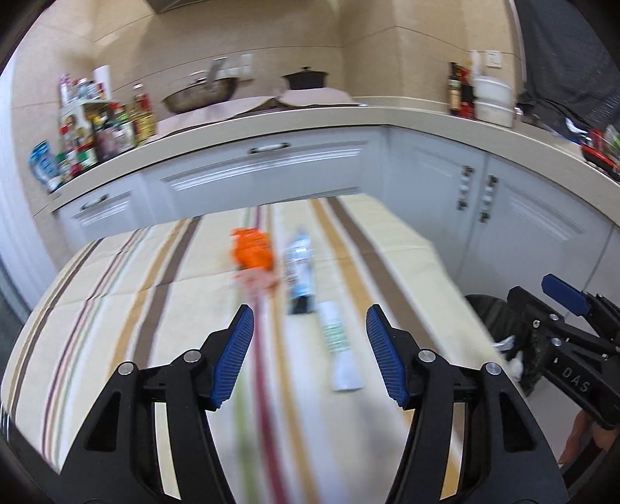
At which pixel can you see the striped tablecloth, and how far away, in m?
(116, 295), 0.274 m

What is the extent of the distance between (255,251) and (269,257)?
22 millimetres

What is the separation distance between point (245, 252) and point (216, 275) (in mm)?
62

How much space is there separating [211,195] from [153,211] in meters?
0.201

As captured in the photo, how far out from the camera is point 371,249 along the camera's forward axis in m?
0.326

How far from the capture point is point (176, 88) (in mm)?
831

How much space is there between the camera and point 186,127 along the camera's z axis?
22.16 inches

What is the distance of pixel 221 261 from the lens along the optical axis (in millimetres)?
330

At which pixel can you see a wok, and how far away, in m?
[200, 93], 0.621 m

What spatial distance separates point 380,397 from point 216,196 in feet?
2.209

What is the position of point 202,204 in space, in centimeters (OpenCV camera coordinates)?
(-33.2, -14.0, 66.5)

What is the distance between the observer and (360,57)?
0.855 meters

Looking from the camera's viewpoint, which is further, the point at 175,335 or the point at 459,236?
the point at 459,236

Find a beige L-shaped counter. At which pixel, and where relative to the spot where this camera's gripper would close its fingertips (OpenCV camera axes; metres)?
(388, 114), offset (0.255, -0.484, 0.543)

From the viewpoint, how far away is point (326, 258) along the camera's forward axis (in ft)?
1.037

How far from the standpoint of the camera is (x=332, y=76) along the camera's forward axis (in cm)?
104.4

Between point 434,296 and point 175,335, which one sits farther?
point 434,296

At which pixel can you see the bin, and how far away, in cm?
[484, 310], 43.4 cm

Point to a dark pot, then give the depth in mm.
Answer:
(306, 78), 768 mm

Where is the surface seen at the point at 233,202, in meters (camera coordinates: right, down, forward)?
(-0.236, -0.147, 0.695)

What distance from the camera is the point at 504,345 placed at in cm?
36.3
